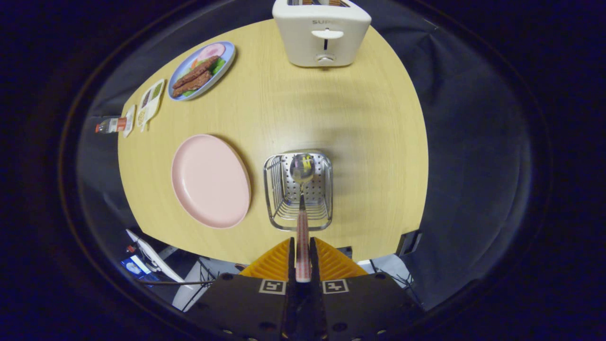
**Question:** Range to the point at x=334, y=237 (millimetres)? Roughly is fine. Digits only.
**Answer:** 281

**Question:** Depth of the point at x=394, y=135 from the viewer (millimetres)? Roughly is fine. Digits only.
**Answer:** 243

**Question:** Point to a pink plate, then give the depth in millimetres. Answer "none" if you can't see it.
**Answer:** x=208, y=183, 265 mm

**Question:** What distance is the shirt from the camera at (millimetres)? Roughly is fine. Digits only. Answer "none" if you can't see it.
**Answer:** none

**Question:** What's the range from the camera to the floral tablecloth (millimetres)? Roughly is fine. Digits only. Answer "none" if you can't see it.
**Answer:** none

